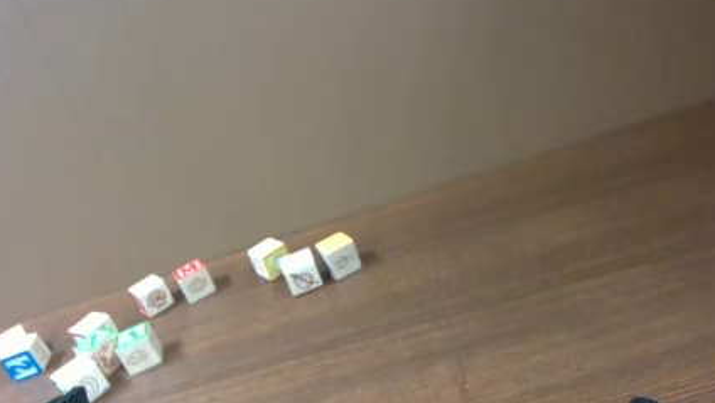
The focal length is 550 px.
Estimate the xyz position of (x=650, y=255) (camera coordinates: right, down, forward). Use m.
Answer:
(0.224, 0.041, 0.416)

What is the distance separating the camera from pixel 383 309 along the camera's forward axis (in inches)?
17.88

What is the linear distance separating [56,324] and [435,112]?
1.611 ft

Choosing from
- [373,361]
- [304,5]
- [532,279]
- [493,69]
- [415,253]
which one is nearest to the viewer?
[373,361]

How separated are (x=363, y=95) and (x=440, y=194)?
14.2cm

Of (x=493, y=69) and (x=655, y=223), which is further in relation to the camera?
(x=493, y=69)

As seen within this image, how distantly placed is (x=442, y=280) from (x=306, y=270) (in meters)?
0.126

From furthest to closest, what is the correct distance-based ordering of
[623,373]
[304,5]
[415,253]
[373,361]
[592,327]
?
1. [304,5]
2. [415,253]
3. [373,361]
4. [592,327]
5. [623,373]

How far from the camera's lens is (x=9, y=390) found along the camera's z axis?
0.510 meters

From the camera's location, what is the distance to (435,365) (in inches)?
14.85

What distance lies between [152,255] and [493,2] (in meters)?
0.472

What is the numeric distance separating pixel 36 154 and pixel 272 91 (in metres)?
0.261

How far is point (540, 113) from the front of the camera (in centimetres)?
62.9

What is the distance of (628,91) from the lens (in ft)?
2.067

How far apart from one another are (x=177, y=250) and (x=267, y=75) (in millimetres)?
231

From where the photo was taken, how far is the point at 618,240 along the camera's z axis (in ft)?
1.464

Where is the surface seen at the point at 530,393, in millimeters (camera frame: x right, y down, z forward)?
(106, 118, 330)

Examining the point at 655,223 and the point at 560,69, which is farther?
the point at 560,69

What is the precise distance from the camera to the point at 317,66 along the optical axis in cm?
58.2

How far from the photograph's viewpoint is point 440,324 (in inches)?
16.31

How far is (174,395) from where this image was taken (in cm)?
43.0

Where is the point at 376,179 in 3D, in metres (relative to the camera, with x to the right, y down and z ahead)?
(0.023, -0.025, 0.637)
